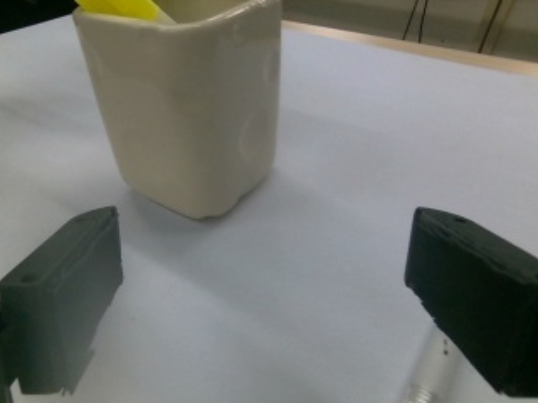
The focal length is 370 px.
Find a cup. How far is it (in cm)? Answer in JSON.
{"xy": [184, 76], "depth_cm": 14.9}
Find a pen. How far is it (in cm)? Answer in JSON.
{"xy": [441, 356], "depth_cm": 14.6}
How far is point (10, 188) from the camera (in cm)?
24.4
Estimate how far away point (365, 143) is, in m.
0.264
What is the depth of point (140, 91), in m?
0.163
